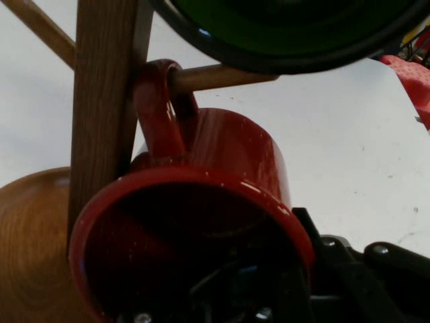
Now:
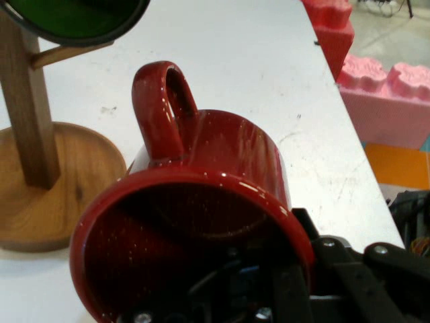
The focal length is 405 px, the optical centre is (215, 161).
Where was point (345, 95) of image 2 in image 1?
hidden
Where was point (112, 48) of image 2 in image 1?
hidden
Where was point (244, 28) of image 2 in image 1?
[334, 88]
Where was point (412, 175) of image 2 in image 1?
out of view
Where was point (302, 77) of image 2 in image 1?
[409, 157]
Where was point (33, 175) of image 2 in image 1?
hidden
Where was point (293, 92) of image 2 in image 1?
[403, 176]
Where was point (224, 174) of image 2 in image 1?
moved
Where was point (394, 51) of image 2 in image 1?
out of view
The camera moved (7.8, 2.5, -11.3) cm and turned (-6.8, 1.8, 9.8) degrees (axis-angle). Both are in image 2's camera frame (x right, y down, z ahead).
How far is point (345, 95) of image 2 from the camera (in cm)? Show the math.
Same point in image 1: hidden, so can't triangulate
Depth by eye ≈ 105.7 cm
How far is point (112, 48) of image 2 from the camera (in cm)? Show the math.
Same point in image 1: hidden, so can't triangulate
Depth by eye ≈ 58.1 cm
